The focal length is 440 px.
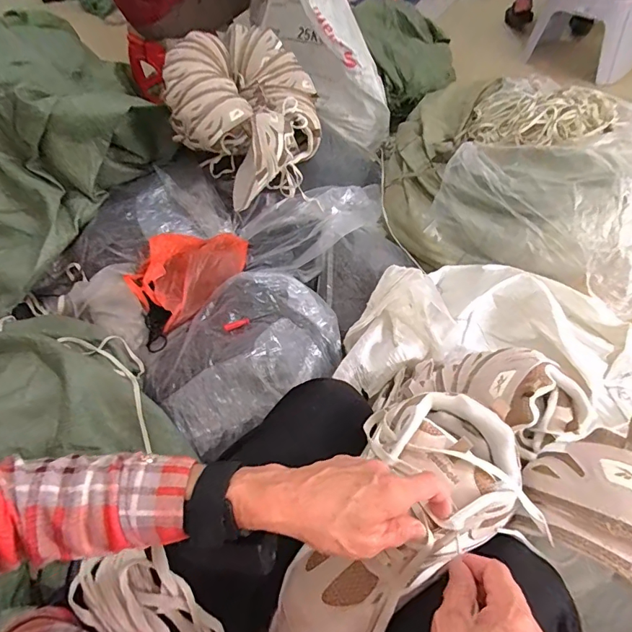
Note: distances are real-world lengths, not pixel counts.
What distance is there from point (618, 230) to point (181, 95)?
0.993 meters

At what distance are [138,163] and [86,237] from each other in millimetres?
257

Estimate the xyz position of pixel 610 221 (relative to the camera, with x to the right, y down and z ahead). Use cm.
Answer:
(60.1, -19.2, 88.7)

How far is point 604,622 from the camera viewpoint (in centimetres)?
43.2

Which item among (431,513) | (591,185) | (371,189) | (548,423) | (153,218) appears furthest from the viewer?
(371,189)

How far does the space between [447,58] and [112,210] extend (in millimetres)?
1225

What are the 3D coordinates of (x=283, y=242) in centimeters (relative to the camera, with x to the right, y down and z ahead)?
(-7.6, -17.5, 103.1)

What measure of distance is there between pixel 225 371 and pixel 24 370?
0.356 m

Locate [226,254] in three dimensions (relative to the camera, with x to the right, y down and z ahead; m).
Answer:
(-0.202, -0.139, 0.978)

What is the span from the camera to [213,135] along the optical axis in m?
0.977

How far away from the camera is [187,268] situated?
958mm

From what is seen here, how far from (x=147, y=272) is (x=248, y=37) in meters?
0.679

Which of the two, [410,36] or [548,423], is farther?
[410,36]

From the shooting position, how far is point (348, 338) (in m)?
0.888

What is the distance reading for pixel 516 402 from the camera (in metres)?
0.431

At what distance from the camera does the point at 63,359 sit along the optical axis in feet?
2.497

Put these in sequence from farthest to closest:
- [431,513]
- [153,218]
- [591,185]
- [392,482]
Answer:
[153,218], [591,185], [431,513], [392,482]

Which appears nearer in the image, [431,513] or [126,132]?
[431,513]

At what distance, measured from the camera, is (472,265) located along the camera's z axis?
99.9 centimetres

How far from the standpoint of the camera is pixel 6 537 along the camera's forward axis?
27.8cm

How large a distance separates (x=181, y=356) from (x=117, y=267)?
1.005 ft

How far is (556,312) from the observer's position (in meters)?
0.861

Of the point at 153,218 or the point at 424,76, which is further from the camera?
the point at 424,76
